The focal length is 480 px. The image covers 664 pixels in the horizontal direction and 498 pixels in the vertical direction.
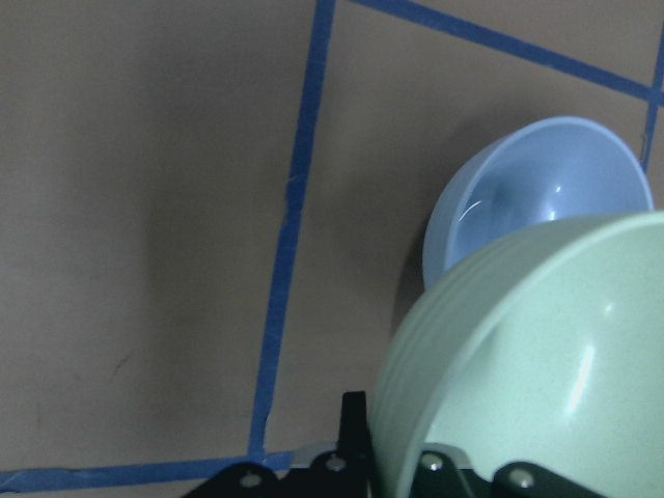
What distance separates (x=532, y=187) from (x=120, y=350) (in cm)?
22.9

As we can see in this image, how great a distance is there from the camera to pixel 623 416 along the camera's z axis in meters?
0.17

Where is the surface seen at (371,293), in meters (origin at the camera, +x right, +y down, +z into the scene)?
(0.020, 0.023, 0.263)

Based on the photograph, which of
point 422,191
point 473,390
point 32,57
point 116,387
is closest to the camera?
point 473,390

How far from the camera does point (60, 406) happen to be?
21.3 centimetres

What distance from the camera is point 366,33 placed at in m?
0.24

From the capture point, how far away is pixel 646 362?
0.16m

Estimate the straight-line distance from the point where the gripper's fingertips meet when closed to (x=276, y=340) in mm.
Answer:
97

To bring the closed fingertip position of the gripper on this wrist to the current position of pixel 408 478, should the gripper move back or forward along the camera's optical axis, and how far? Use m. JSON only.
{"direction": "back", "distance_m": 0.053}

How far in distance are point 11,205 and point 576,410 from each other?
231 mm

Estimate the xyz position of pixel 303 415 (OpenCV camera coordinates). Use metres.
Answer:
(-0.017, 0.088, 0.258)

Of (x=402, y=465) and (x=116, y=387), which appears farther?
(x=116, y=387)

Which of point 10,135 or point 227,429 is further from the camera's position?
point 227,429

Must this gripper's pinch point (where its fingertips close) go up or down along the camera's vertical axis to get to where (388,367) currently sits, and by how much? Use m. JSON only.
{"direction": "up", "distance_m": 0.025}

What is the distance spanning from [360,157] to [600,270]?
0.13 metres

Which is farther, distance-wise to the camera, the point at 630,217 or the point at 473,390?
the point at 473,390

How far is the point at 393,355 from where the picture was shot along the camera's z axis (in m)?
0.13

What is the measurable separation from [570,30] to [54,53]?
0.920 ft

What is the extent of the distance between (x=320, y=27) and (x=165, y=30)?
0.238 ft

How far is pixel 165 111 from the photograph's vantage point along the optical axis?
0.702 ft

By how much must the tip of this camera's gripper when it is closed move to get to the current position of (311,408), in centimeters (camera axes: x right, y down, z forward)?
(-2.5, 2.7, 9.9)

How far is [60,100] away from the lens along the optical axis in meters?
0.20

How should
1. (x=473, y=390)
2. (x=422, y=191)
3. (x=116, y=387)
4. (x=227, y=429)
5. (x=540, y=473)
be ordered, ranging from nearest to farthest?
(x=540, y=473), (x=473, y=390), (x=116, y=387), (x=227, y=429), (x=422, y=191)

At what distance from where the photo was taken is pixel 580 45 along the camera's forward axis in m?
0.30

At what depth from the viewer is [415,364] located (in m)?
0.12

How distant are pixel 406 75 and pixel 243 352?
0.17 metres

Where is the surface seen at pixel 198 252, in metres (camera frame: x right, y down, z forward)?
(-0.064, 0.001, 0.227)
